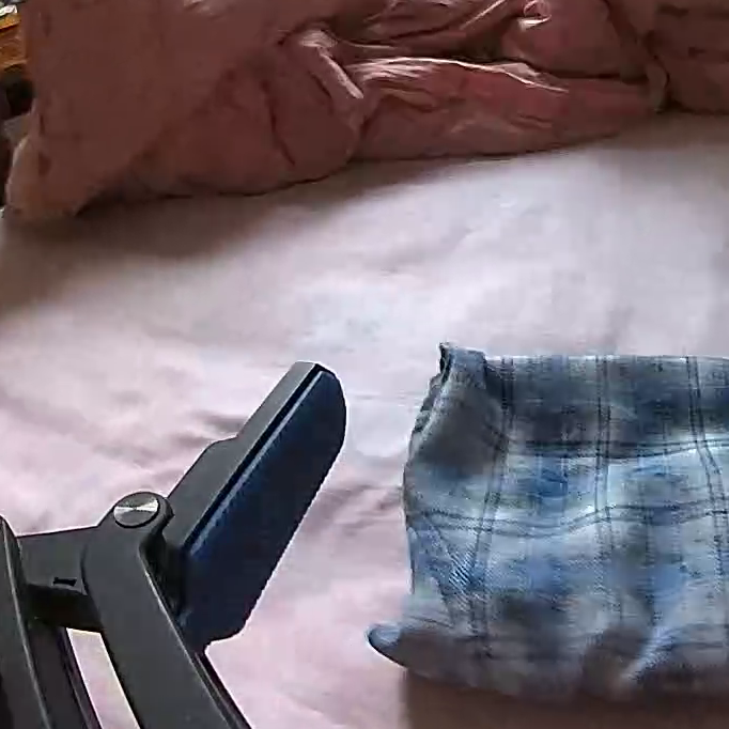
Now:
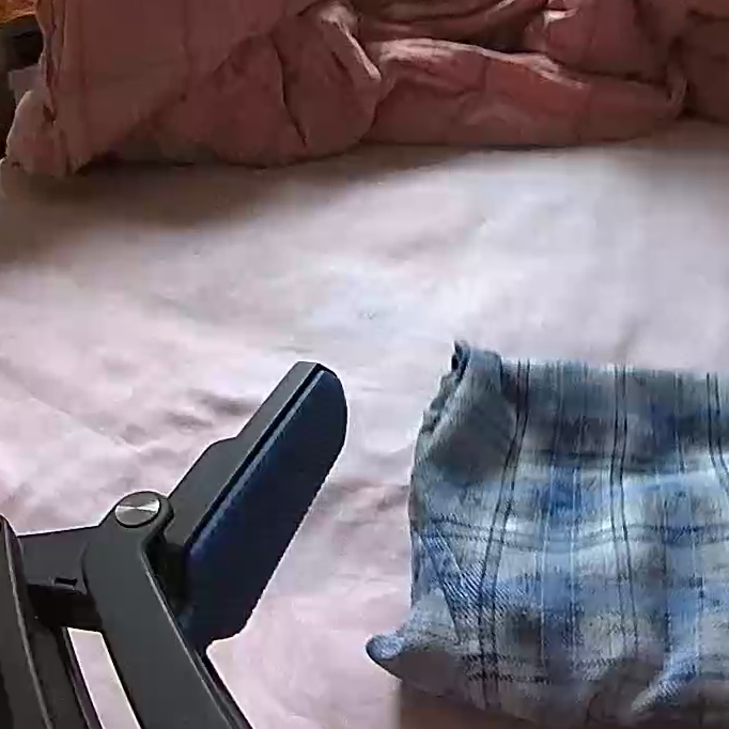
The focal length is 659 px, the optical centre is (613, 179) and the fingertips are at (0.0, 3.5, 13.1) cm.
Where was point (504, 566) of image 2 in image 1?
[494, 553]
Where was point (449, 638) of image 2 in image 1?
[443, 622]
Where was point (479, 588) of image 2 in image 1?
[469, 574]
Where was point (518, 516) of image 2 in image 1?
[507, 505]
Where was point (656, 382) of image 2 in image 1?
[637, 369]
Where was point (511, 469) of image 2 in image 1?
[499, 461]
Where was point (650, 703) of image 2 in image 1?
[638, 675]
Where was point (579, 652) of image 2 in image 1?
[567, 629]
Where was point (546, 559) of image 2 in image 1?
[534, 544]
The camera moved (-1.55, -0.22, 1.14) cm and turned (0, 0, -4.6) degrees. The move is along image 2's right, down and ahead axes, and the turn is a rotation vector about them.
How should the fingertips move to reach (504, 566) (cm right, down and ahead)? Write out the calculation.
In image 1: (494, 553)
Lens distortion: too large to triangulate
Depth ~ 18.2 cm
Right of the camera ~ -3.5 cm
Down from the camera ~ 12.4 cm
From the fingertips = (right, down, depth) - fingertips = (-3.5, 12.4, 18.2) - (0.0, 3.5, 13.1) = (-3.5, 8.9, 5.1) cm
Between the fingers? no
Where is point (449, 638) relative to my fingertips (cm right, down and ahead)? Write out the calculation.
In image 1: (443, 622)
Lens distortion: too large to triangulate
Depth ~ 15.2 cm
Right of the camera ~ -4.7 cm
Down from the camera ~ 13.3 cm
From the fingertips = (right, down, depth) - fingertips = (-4.7, 13.3, 15.2) - (0.0, 3.5, 13.1) = (-4.7, 9.8, 2.1) cm
Between the fingers? no
